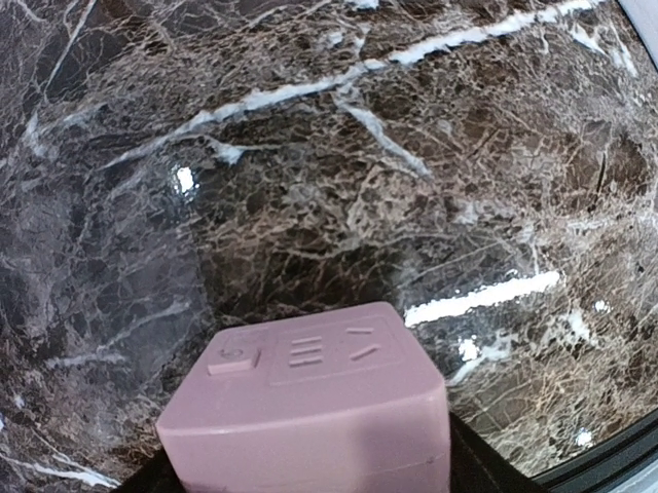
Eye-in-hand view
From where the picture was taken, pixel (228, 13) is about 10 cm away.
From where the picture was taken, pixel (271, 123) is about 11 cm away.
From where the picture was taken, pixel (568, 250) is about 11 cm away.
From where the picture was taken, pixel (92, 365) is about 12 cm away.
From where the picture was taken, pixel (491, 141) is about 11 cm away.
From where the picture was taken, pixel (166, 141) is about 11 cm away.
